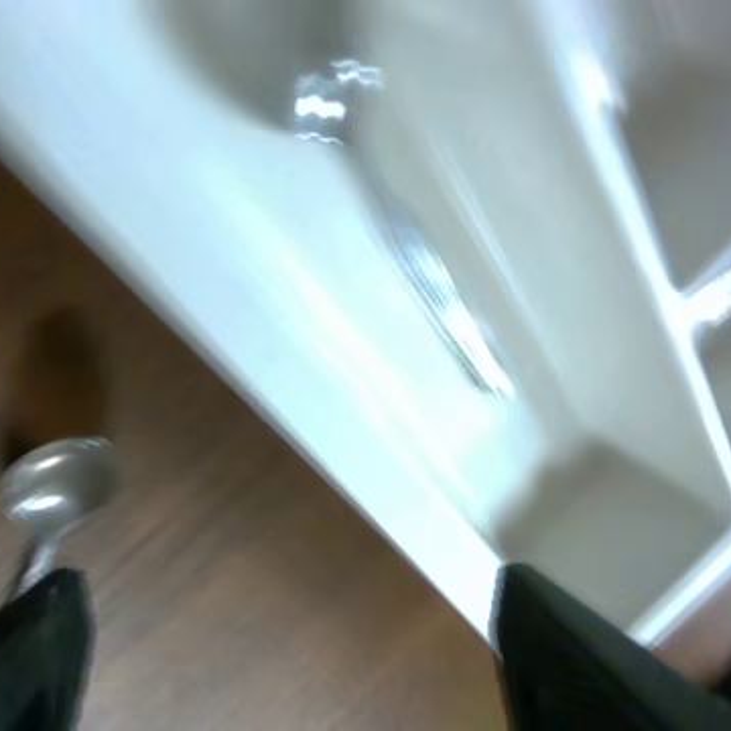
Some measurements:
In this photo, the way the silver utensil located at (331, 90) must go, left or right, to reach the silver spoon located at (57, 484) is left.
Along the image's vertical axis, the silver spoon located at (57, 484) is displaced from the silver utensil located at (331, 90) in this direction: down.
